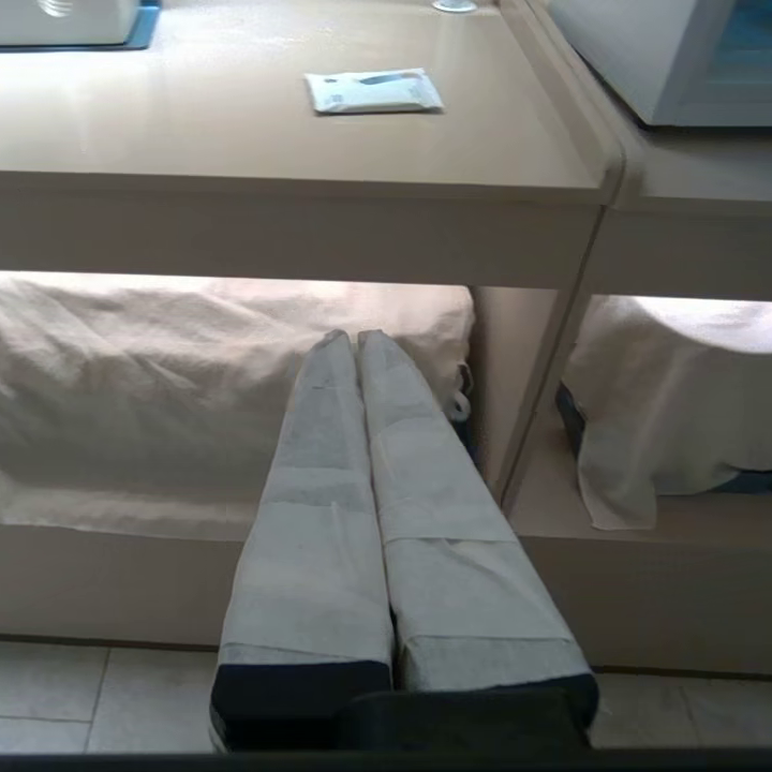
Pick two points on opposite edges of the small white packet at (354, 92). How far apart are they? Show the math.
Real size ~ 12.2 cm
Opposite edges: (311, 94), (435, 89)
Size in pixels = sqrt((435 - 311)**2 + (94 - 89)**2) = 124 px
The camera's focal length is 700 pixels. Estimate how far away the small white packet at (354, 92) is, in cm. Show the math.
Depth = focal length * real size / size in pixels = 700 * 12.2 / 124 = 68.9 cm
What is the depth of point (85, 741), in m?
1.104
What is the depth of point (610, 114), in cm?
59.8
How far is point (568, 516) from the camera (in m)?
0.938
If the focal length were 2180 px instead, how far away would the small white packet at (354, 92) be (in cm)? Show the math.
Depth = focal length * real size / size in pixels = 2180 * 12.2 / 124 = 214.5 cm
